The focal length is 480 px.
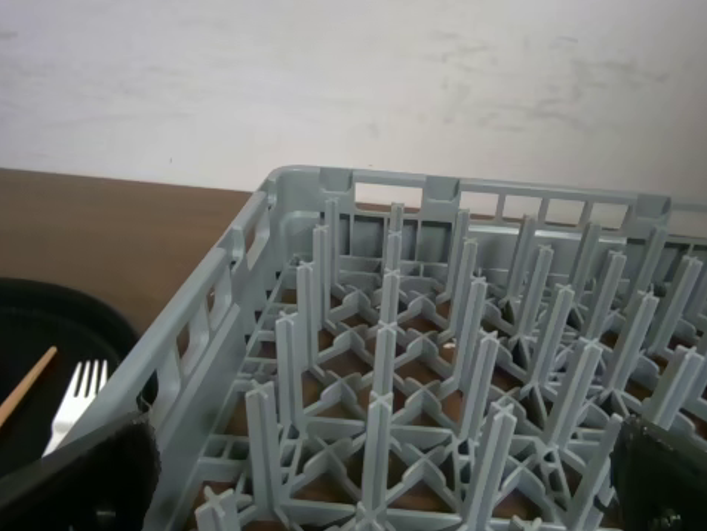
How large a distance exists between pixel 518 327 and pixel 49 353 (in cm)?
34.8

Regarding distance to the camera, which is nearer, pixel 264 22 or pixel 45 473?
pixel 45 473

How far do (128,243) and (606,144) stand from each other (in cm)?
55.1

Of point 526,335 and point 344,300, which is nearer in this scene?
point 526,335

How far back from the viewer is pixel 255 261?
0.361 meters

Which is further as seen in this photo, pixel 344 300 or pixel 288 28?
pixel 288 28

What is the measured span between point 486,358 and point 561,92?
0.406m

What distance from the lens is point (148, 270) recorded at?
1.548 ft

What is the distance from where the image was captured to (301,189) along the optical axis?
17.33 inches

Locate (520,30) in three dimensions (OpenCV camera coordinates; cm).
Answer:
(18.3, -25.6, 51.0)

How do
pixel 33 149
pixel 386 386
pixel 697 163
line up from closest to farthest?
pixel 386 386 → pixel 697 163 → pixel 33 149

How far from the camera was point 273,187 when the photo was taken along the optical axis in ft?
1.310

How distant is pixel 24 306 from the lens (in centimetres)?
40.2

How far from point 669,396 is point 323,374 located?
212mm

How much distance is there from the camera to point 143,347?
0.724ft

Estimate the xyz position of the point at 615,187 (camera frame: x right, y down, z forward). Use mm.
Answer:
(326, -96, 574)

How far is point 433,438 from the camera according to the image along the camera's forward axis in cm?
28.2

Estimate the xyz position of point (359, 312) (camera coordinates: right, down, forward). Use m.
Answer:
(0.006, 0.039, 0.399)

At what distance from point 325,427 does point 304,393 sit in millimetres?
34

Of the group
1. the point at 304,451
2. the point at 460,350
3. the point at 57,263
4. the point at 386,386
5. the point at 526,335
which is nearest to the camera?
the point at 304,451

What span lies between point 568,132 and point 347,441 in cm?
45.7

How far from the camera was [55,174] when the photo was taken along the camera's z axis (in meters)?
0.680

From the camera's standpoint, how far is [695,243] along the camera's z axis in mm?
408
